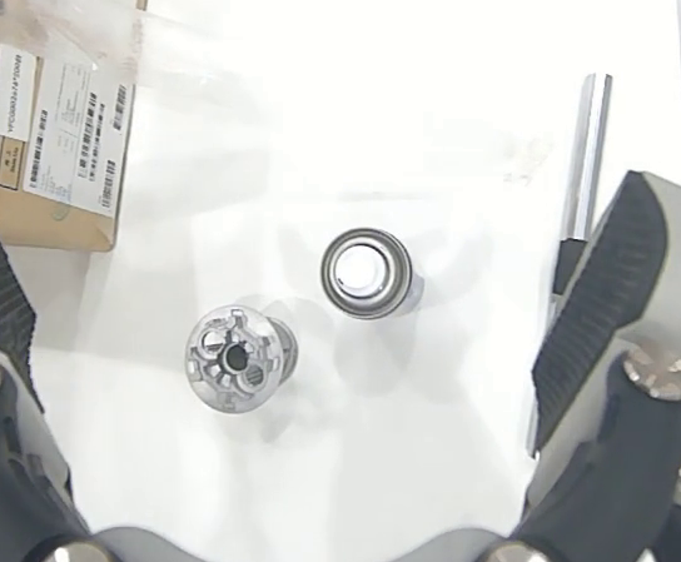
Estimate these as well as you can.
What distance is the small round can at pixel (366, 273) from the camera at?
28.0cm
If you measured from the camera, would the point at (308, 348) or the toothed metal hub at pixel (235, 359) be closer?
the toothed metal hub at pixel (235, 359)
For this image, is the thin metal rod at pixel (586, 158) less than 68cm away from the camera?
yes
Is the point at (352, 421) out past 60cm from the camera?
no
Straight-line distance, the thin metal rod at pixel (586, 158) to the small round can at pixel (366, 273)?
17.2cm
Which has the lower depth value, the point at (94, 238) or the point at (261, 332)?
the point at (261, 332)
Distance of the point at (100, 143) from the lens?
38.4cm
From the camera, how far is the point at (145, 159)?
42.5cm
